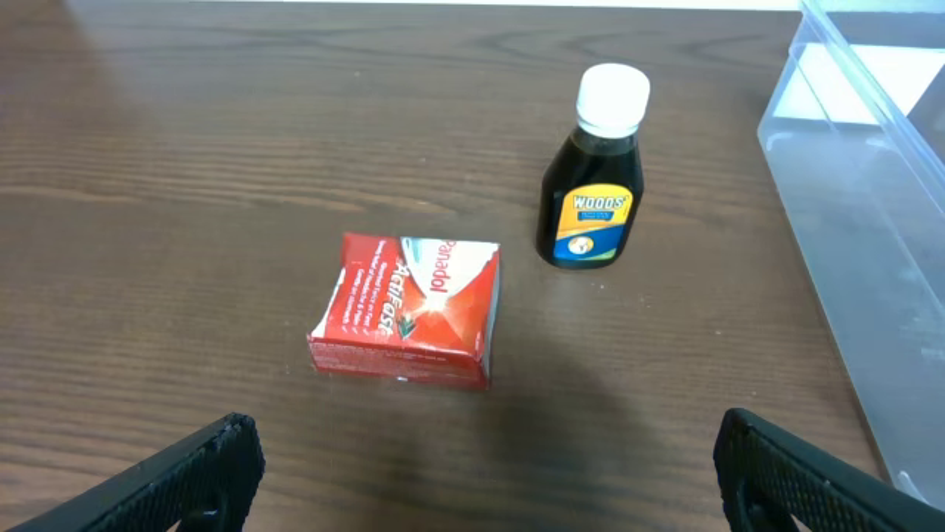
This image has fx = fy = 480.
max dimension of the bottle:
11 cm
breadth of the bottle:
5 cm
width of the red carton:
8 cm
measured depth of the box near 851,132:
25 cm
